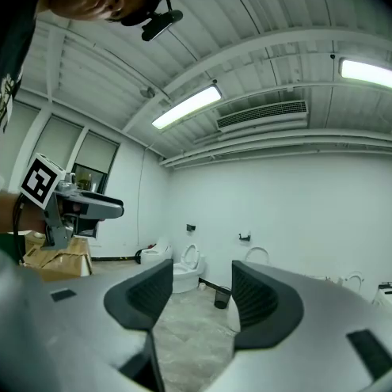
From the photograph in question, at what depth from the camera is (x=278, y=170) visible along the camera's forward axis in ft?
5.688

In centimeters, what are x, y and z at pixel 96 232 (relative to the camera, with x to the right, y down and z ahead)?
(-208.9, 73.6, 201.1)

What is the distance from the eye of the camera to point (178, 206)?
296.4 cm

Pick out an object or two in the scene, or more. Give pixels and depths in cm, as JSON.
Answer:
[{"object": "small black bin", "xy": [221, 298], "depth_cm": 129.6}]

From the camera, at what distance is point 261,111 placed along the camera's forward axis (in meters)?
1.346

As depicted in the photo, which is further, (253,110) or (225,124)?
(225,124)

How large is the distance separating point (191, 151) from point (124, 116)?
159.7 cm

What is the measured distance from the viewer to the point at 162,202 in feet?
10.839

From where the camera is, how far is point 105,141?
7.350 ft

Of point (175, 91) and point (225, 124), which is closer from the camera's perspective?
point (175, 91)

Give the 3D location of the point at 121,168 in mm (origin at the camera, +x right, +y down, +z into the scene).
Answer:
(-1689, -642, 2448)

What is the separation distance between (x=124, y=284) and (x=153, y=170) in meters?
3.319

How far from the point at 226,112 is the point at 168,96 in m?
0.874

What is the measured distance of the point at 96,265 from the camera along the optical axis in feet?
5.072

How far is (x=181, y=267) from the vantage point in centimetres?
174.7

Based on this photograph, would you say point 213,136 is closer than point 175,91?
No

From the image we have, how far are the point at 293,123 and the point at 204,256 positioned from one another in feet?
8.884

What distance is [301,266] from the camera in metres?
1.217
